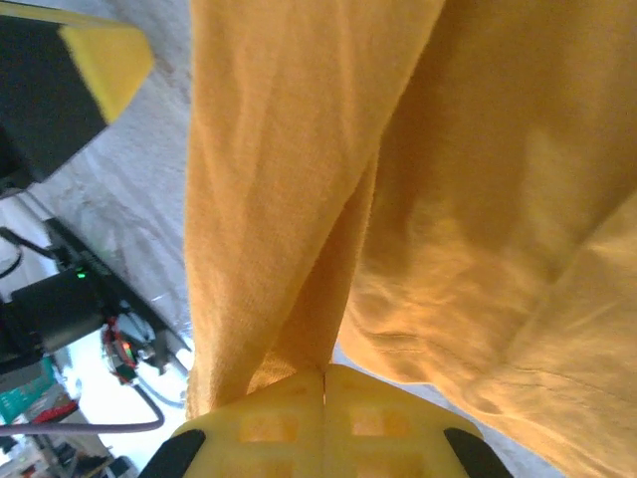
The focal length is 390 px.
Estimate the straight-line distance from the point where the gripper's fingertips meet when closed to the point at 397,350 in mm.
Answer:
62

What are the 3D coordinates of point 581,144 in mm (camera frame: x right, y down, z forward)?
(59, -21, 87)

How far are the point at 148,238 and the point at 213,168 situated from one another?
0.18 m

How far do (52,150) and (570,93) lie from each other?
0.17 meters

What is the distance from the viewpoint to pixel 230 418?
0.07m

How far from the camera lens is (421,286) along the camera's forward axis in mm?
129

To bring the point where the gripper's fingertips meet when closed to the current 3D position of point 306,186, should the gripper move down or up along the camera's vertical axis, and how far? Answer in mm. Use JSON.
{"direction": "up", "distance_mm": 48}

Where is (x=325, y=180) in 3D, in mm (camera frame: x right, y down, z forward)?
(1, -14, 93)

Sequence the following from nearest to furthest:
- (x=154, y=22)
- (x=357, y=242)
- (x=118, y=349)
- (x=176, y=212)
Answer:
1. (x=357, y=242)
2. (x=154, y=22)
3. (x=176, y=212)
4. (x=118, y=349)

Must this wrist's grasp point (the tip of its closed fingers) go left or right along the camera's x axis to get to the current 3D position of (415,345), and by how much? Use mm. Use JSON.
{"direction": "right", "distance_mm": 34}

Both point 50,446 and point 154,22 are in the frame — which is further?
point 50,446

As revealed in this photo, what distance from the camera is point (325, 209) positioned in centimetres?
9.5

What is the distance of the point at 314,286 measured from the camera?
10.8 centimetres

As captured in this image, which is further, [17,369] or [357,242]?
[17,369]

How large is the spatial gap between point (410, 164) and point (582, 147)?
0.04m

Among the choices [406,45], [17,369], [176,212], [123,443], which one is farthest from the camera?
[123,443]

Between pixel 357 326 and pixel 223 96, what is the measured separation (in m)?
0.09

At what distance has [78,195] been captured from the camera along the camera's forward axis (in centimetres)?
32.4

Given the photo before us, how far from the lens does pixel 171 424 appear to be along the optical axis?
398mm

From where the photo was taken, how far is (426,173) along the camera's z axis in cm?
11.4

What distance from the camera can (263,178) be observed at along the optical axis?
0.10 meters

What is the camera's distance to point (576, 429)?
0.355 feet

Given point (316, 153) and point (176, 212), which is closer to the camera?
point (316, 153)

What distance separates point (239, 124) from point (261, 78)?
1.4 cm

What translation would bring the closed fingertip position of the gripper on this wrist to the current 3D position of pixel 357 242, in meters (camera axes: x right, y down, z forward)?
(0.009, -0.035, 0.014)

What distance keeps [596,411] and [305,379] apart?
8.2 centimetres

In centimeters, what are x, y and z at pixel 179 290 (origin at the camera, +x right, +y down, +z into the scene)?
(-9.5, 3.4, 26.3)
